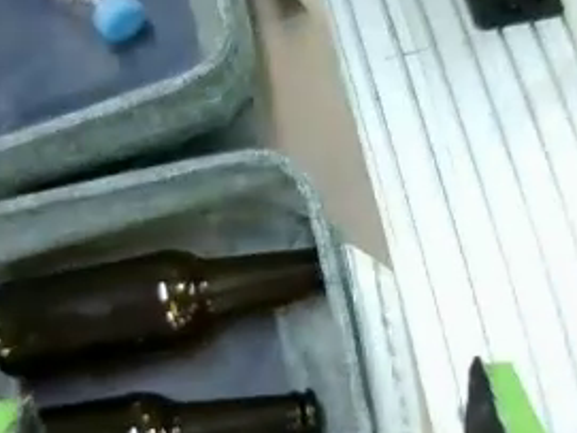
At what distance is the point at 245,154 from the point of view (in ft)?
1.253

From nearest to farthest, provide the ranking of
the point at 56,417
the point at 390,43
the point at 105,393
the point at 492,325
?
1. the point at 56,417
2. the point at 105,393
3. the point at 492,325
4. the point at 390,43

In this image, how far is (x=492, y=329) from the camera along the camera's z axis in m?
0.560

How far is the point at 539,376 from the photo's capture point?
0.547 meters

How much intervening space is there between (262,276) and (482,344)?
229 mm

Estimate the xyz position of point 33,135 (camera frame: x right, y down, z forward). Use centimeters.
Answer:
(-13.0, -4.1, 37.7)

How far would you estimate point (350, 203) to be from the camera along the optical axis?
455mm

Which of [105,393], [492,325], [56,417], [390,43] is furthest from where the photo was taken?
[390,43]

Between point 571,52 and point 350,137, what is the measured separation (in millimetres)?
272

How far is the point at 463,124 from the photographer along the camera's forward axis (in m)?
0.611

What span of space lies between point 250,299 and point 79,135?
0.124 meters

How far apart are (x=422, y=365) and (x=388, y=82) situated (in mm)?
231

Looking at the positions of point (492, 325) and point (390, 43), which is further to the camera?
point (390, 43)

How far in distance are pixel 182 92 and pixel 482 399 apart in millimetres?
276

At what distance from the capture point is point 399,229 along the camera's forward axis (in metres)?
0.590

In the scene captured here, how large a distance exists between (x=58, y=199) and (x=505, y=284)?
34.5 cm

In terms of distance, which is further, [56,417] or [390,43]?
[390,43]

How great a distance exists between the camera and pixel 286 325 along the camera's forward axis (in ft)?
1.401

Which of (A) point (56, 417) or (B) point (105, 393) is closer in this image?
(A) point (56, 417)

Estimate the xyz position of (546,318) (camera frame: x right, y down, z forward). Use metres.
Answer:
(0.195, 0.077, 0.560)

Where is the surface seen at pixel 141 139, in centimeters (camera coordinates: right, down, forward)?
(-7.8, -4.1, 40.6)

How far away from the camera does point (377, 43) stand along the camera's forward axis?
2.096ft

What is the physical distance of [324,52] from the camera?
48.9 centimetres
